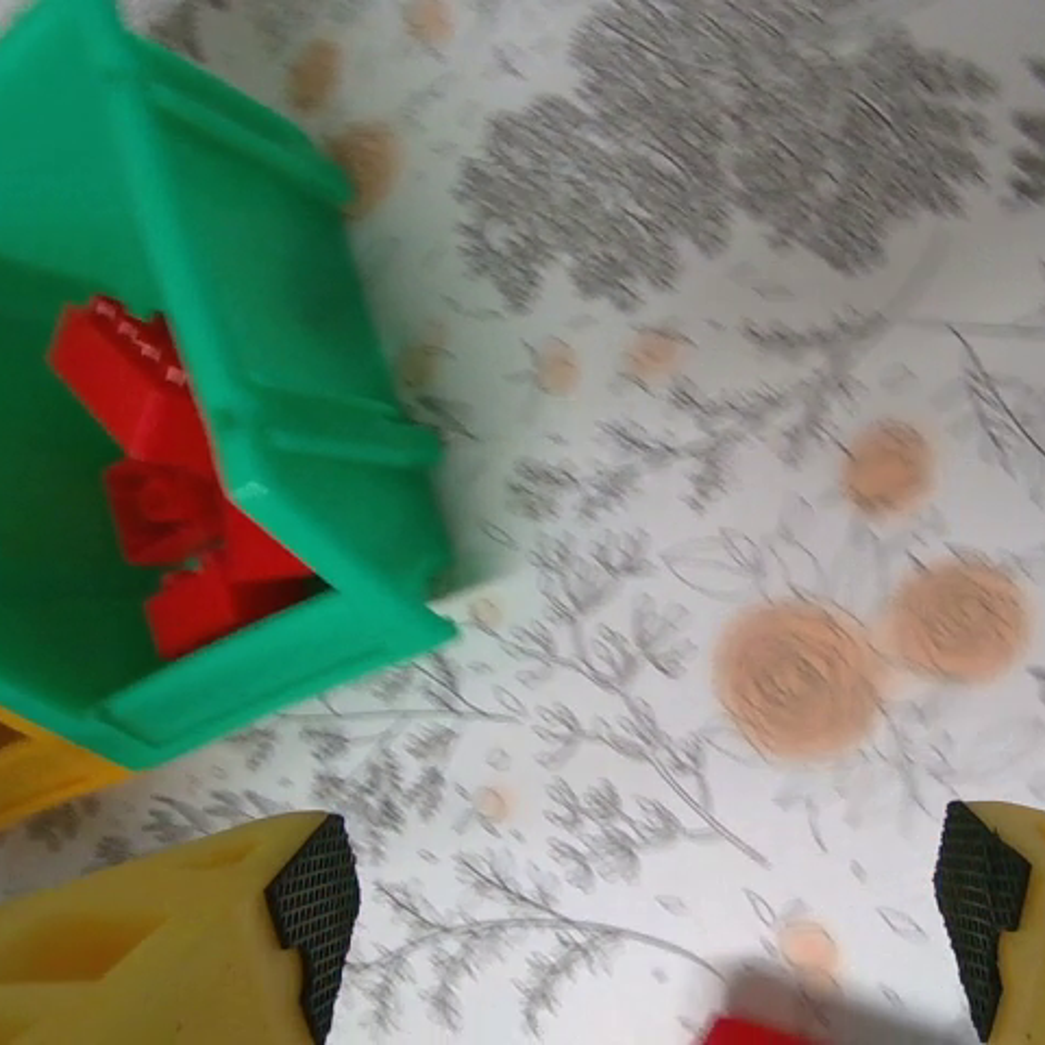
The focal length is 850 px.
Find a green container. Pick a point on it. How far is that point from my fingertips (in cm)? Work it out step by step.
Where the fingertips would meet: pixel (646, 845), depth: about 9.3 cm
Green container: pixel (99, 168), depth: about 24.9 cm
Ahead = object depth - fingertip depth = 24.9 - 9.3 = 15.6 cm
Right of the fingertips: about -16.0 cm
Down from the fingertips: about -14.0 cm
Total distance = sqrt(ahead^2 + right^2 + down^2) = sqrt(15.6^2 + (-16.0)^2 + (-14.0)^2) = 26.4 cm
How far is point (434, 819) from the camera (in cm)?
25.0
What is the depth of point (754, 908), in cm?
21.2
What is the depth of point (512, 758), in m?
0.240
